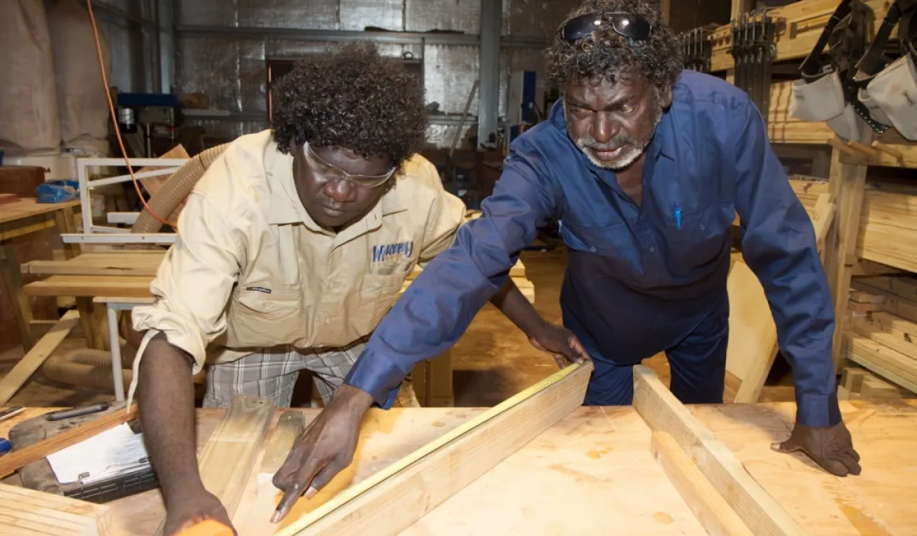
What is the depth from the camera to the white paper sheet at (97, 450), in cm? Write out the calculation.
Edge pixels: (53, 473), (143, 442)
Actual span across the view ≈ 19.1 cm
Span in pixels = √((143 − 53)² + (473 − 442)²) = 95 px
Focal length ≈ 650 px
Depth = focal length × actual span / span in pixels = 650 × 19.1 / 95 = 130.7 cm
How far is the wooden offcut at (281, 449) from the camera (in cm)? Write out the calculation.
Edge pixels: (299, 410), (258, 495)
Actual span across the view ≈ 19.4 cm
Span in pixels = √((299 − 258)² + (495 − 410)²) = 94 px
Depth = focal length × actual span / span in pixels = 650 × 19.4 / 94 = 134.1 cm
